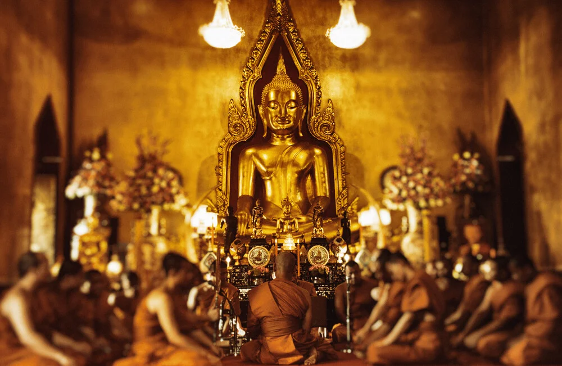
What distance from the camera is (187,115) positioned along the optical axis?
741 centimetres

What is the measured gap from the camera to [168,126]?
7312mm

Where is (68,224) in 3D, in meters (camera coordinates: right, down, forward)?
(-2.41, 0.47, 6.68)

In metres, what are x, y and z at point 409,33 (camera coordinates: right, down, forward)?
(1.66, -1.93, 7.59)

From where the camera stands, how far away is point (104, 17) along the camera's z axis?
7.30 meters

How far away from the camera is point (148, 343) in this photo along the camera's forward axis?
481 cm

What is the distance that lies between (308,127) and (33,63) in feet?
11.2

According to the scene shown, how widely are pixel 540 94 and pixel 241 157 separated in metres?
3.64

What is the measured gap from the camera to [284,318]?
5.34 meters

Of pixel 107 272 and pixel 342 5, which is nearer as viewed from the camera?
pixel 107 272

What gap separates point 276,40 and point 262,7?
0.46 metres

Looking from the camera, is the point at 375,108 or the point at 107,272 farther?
the point at 375,108

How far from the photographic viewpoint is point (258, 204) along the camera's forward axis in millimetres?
7277

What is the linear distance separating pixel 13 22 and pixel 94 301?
2.83m

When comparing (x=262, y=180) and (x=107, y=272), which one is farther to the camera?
(x=262, y=180)

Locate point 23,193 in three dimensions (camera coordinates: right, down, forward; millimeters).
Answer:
(-2556, 101, 5855)

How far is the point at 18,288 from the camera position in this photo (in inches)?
179

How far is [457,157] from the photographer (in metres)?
6.89

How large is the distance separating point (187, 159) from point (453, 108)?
341 centimetres

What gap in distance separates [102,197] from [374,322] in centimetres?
331

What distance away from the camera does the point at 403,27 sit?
299 inches
